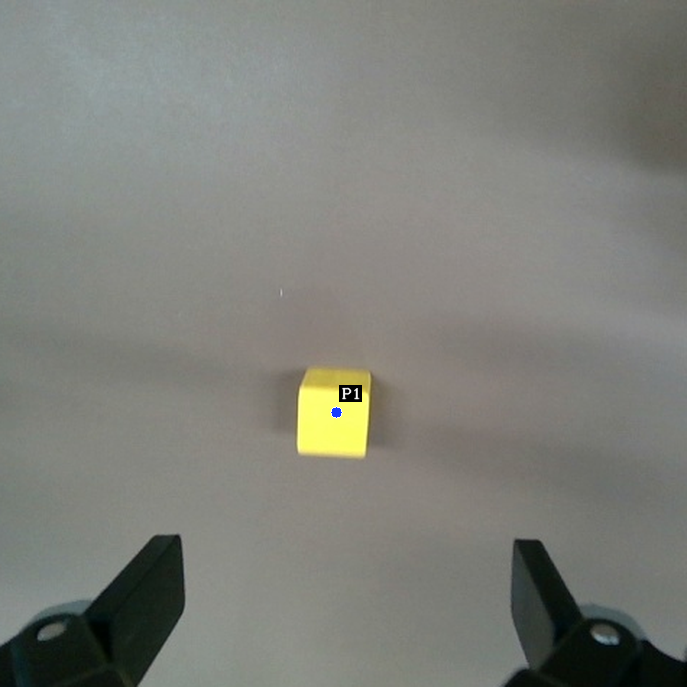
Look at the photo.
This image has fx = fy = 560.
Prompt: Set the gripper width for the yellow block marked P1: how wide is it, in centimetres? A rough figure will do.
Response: 5

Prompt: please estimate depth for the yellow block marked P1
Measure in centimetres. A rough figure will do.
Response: 39

